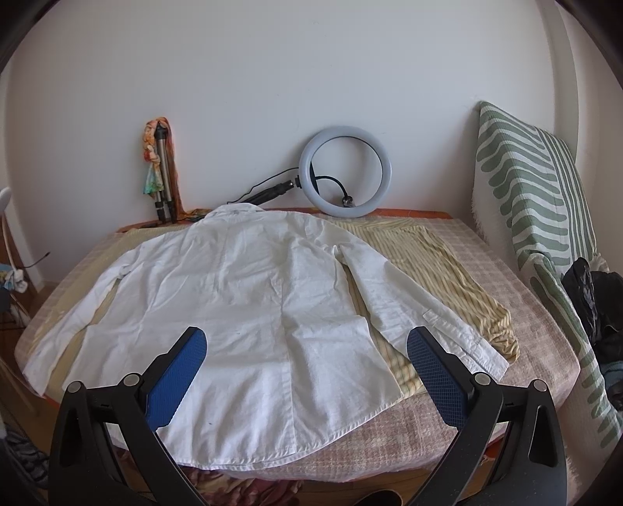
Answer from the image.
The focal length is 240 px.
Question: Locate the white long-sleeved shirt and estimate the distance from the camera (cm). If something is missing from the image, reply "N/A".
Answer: (249, 308), 34 centimetres

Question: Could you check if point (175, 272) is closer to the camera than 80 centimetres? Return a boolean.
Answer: True

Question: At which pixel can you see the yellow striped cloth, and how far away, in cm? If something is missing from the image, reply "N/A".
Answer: (440, 264), 42 centimetres

